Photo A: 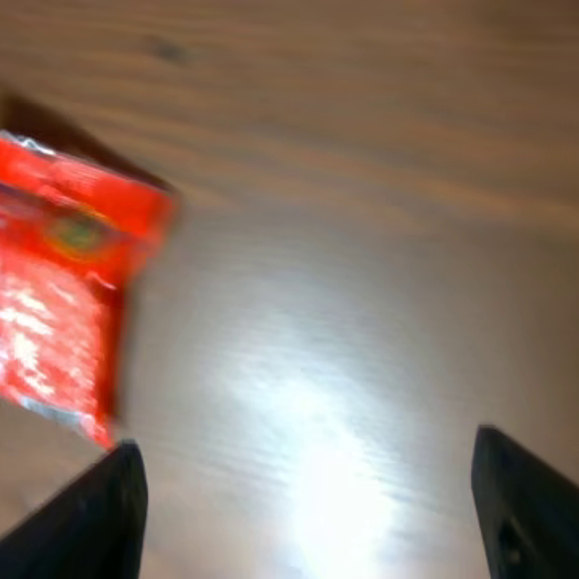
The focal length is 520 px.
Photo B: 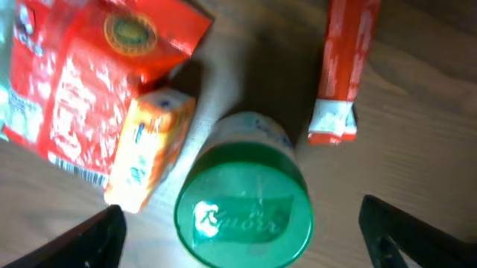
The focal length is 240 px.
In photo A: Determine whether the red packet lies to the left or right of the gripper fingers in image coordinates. Left
